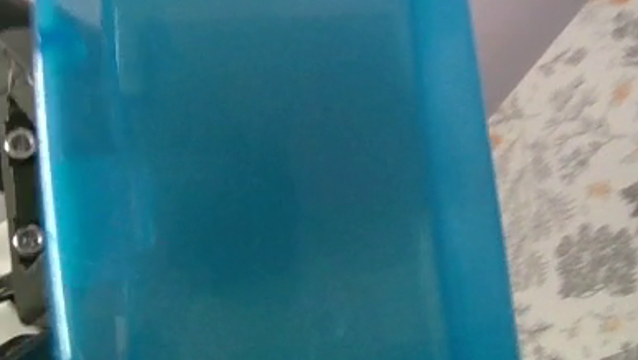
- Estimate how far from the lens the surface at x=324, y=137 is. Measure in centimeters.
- Approximately 9.7 cm.
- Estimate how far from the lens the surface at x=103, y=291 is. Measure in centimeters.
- Approximately 8.8 cm.
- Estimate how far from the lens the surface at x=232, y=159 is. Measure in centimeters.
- Approximately 9.4 cm.
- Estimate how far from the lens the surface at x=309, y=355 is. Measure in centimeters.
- Approximately 9.5 cm.
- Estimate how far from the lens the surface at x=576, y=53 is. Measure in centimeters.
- Approximately 55.9 cm.
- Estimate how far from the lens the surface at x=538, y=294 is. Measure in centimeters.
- Approximately 47.4 cm.
